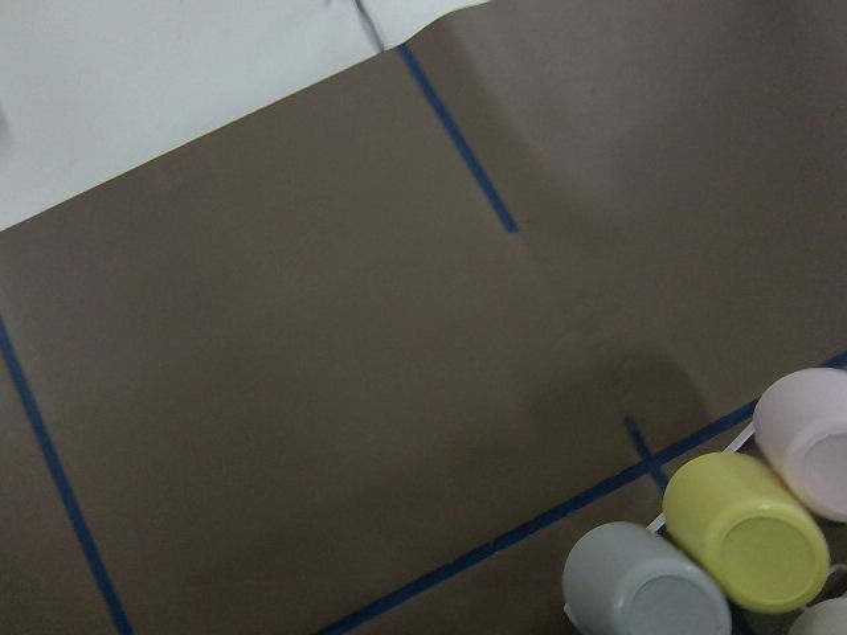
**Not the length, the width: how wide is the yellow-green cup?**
5.6 cm

